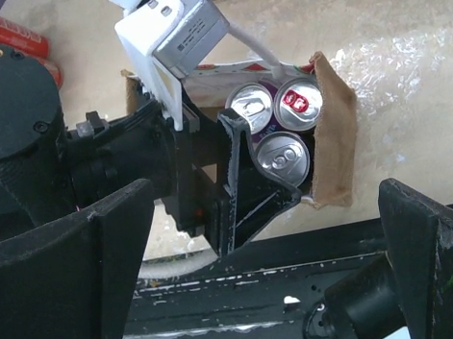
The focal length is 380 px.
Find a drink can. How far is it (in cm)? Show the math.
Position in the image: (297, 103)
Endpoints: (297, 78), (297, 132)
Apparent size = 132 - 78 = 54 px
Real size ≈ 5.1 cm
Depth = focal length * real size / apparent size = 380 * 5.1 / 54 = 35.9 cm
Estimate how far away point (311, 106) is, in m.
0.339
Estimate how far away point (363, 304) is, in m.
0.296
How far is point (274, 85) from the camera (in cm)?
37.5
